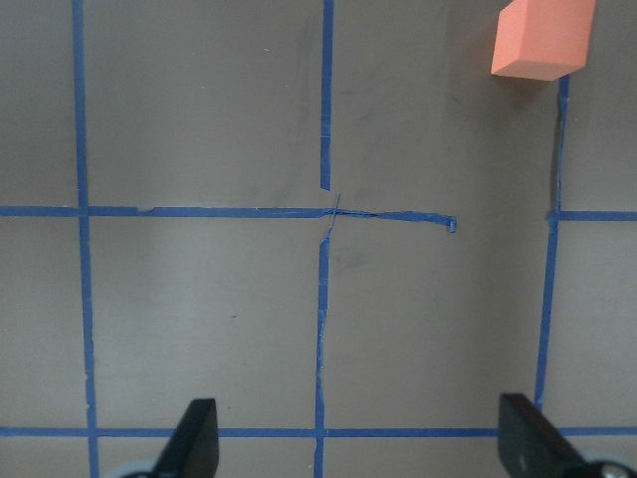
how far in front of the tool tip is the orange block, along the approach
about 258 mm
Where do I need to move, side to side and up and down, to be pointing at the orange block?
right: 176 mm and up: 206 mm
